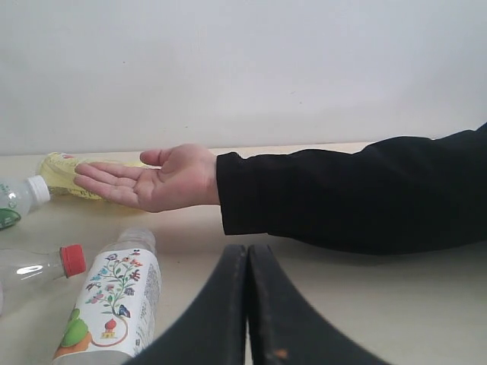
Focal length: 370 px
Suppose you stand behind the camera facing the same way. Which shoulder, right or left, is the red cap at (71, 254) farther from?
Right
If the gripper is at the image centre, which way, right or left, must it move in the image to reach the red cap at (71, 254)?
Left
